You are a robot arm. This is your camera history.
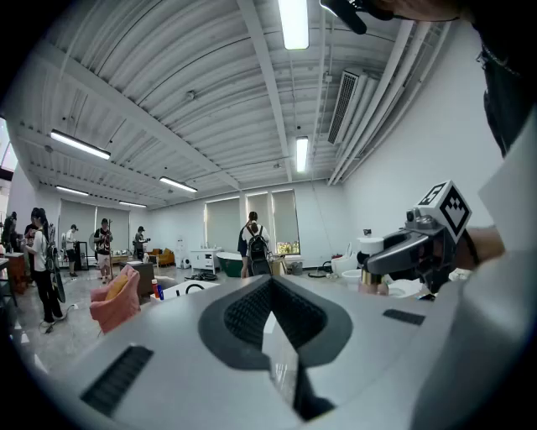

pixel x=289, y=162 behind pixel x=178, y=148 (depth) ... 0.90 m
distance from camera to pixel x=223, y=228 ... 4.28 m
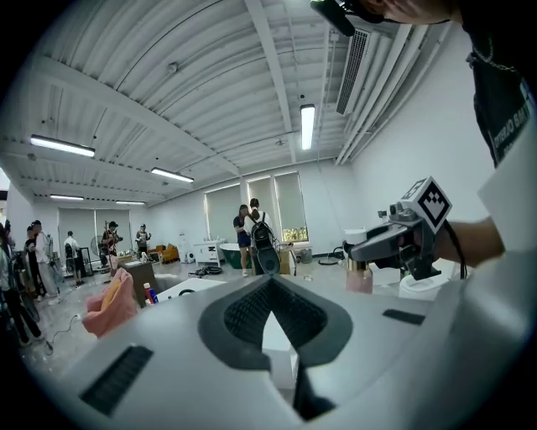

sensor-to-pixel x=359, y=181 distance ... 2.83 m
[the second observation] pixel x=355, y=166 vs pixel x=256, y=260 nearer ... pixel x=256, y=260
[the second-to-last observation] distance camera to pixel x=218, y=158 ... 2.51 m
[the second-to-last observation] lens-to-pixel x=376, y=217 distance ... 2.03 m
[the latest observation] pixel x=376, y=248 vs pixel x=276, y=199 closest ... pixel x=376, y=248
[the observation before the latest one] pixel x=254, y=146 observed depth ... 2.26 m
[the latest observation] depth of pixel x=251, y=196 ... 3.93 m
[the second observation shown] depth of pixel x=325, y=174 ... 3.28 m
